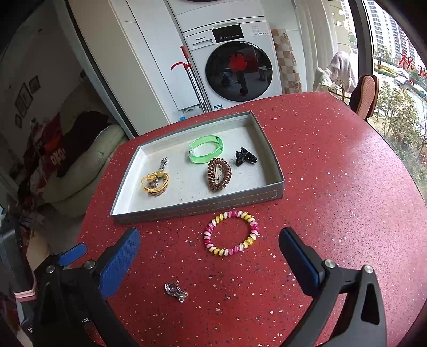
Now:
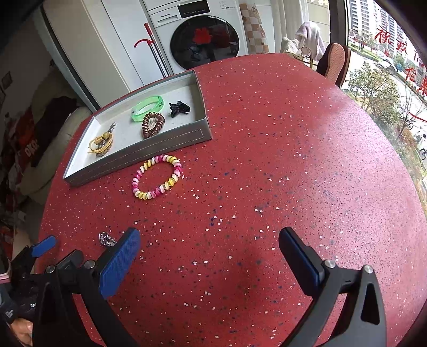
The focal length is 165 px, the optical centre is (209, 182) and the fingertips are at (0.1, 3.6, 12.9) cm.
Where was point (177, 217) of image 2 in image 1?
[255, 274]
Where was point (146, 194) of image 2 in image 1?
[223, 251]
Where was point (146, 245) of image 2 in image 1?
[223, 299]
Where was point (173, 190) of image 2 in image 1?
[250, 248]
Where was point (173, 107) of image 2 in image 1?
[240, 155]
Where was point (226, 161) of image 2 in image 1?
[298, 222]
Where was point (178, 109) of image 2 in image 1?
[244, 158]
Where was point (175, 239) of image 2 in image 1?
[254, 293]
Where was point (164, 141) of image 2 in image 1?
[240, 198]
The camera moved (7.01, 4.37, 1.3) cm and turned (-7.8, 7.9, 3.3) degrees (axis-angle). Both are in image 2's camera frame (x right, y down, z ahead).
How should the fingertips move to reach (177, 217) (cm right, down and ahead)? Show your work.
Same point in image 1: (255, 274)
Lens distortion: too large to triangulate
Depth by eye: about 17.1 cm
Right of the camera = (x - centre x) * depth / focal length = (177 - 209) * 17.1 / 165 = -3.3 cm
Down from the camera = (y - centre y) * depth / focal length = (217 - 182) * 17.1 / 165 = 3.6 cm
From the fingertips = (right, down, depth) - fingertips = (-3.3, 3.6, 17.1) - (0.1, 3.6, 12.9) = (-3.4, 0.0, 4.2) cm
Would the fingertips close on that exact spot? no
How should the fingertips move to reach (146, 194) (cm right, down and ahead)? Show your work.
Same point in image 1: (223, 251)
Lens distortion: too large to triangulate
Depth by eye: about 18.8 cm
Right of the camera: about -7.6 cm
Down from the camera: about 1.5 cm
From the fingertips = (right, down, depth) - fingertips = (-7.6, 1.5, 18.8) - (0.1, 3.6, 12.9) = (-7.7, -2.1, 5.9) cm
Would the fingertips close on that exact spot? no
